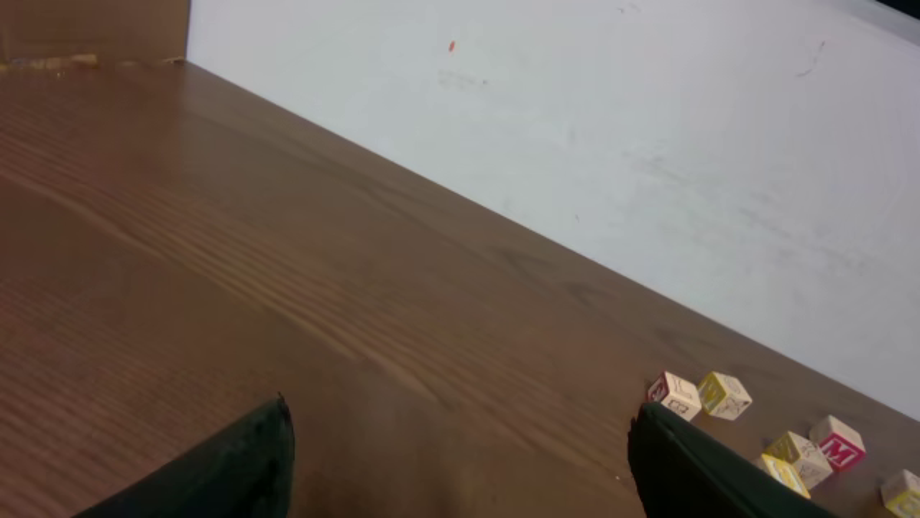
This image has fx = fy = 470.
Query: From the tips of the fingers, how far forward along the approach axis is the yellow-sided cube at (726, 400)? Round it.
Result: 0.25 m forward.
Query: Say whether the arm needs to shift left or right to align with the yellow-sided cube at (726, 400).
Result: Going by the photo, right.
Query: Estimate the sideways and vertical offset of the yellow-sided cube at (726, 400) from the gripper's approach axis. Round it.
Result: It's 0.24 m right and 0.23 m down in the gripper's frame.
